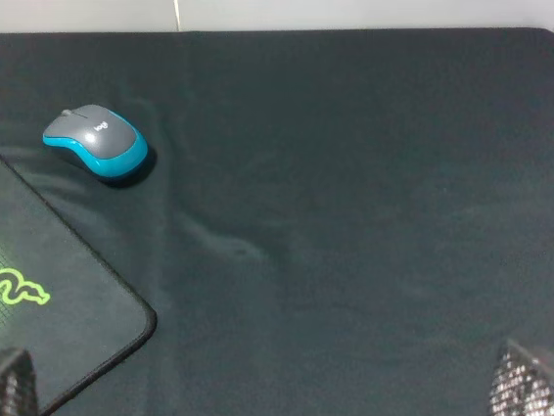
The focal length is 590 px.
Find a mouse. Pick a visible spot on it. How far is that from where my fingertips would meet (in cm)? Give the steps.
Where the fingertips would meet: pixel (261, 389), depth ≈ 12.0 cm
Mouse: pixel (95, 140), depth ≈ 46.4 cm
Forward = object depth - fingertip depth = 46.4 - 12.0 = 34.4 cm
Right of the fingertips ≈ -11.7 cm
Down from the fingertips ≈ -10.7 cm
Straight-line distance = √(forward² + right² + down²) = √(34.4² + (-11.7)² + (-10.7)²) = 37.9 cm
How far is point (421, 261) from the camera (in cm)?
42.6
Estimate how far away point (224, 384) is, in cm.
37.1
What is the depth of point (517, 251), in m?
0.43
